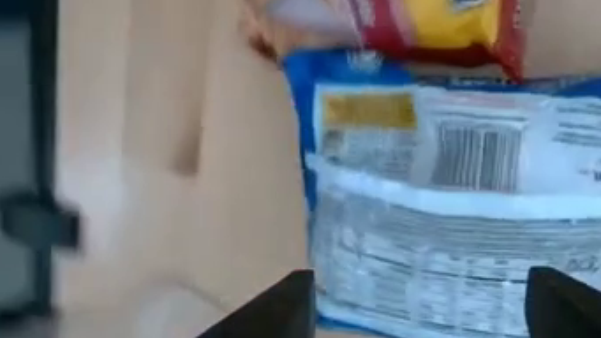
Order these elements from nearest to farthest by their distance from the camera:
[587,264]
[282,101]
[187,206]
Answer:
1. [587,264]
2. [282,101]
3. [187,206]

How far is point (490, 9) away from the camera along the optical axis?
7.48 inches

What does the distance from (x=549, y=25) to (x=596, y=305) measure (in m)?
0.15

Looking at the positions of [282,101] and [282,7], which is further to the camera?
[282,101]

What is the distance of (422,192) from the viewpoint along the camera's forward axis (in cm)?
19.1

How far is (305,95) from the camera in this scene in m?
0.23

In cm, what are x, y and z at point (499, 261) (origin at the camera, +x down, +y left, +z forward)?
(3.1, -6.7, 18.5)

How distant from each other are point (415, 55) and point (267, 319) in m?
0.15

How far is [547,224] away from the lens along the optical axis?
181mm

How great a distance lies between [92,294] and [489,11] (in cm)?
26.6

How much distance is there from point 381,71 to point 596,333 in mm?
151

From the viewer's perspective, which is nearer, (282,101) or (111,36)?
(282,101)

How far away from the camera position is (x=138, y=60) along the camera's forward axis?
0.30 meters

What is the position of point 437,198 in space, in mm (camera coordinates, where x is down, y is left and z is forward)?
(10, -47, 188)

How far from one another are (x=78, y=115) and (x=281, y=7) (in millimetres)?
156

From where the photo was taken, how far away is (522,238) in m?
0.18

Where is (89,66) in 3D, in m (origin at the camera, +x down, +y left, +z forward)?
(-0.053, 0.108, 0.310)

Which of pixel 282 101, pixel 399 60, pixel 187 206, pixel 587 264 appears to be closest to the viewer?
pixel 587 264

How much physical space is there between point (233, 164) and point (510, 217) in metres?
0.14

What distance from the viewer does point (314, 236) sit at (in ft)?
0.74

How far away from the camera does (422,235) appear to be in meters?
0.19

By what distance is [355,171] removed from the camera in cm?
20.9

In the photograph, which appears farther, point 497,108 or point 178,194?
point 178,194
